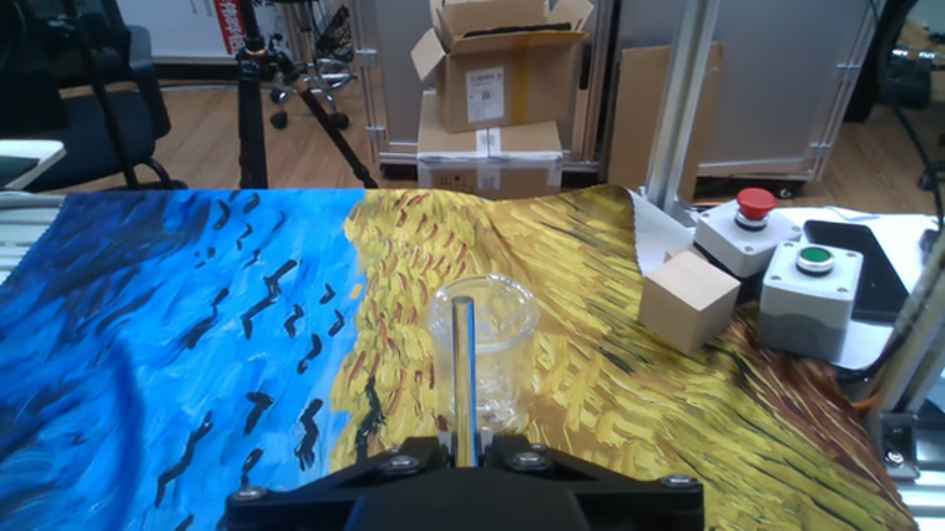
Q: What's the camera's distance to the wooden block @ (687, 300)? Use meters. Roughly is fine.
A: 0.58
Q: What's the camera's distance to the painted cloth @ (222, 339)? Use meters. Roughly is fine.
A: 0.62
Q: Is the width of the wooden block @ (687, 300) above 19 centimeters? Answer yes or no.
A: No.
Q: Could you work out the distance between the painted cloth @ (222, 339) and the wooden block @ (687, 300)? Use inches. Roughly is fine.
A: 17
